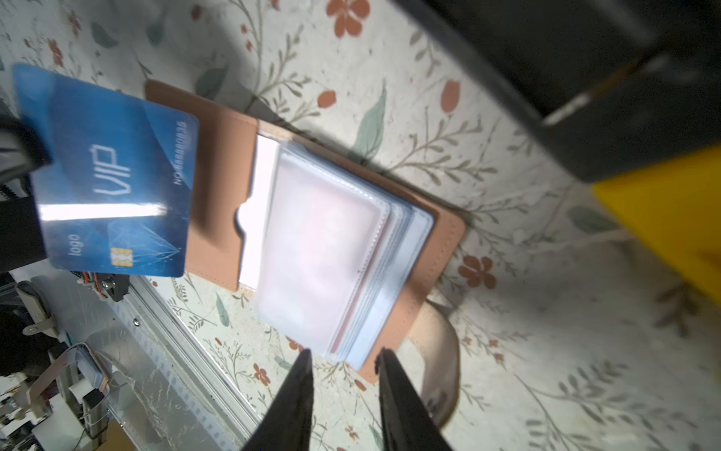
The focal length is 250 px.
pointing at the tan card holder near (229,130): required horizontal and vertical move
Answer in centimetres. You'd go 5.4 centimeters to the left and 6.9 centimeters up.
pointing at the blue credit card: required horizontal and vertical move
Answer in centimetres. You'd go 9.8 centimeters to the left and 5.1 centimeters up.
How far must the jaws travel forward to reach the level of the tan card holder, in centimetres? Approx. 6.3 centimeters.
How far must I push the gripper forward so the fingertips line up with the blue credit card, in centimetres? Something like 4.1 centimeters.
